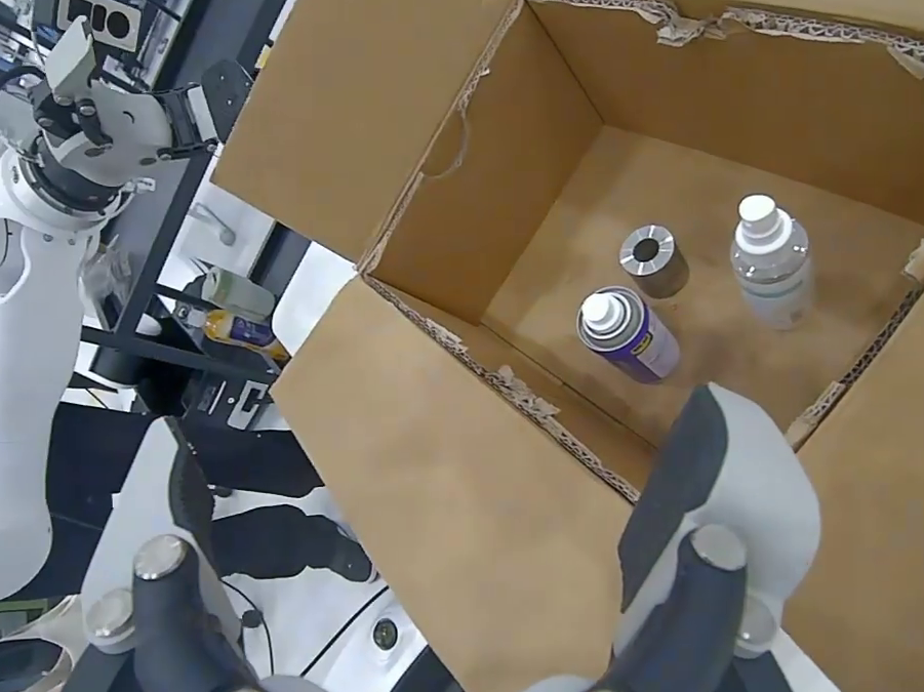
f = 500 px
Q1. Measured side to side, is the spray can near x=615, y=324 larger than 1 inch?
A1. Yes.

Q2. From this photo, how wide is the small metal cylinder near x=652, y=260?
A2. 1.5 inches.

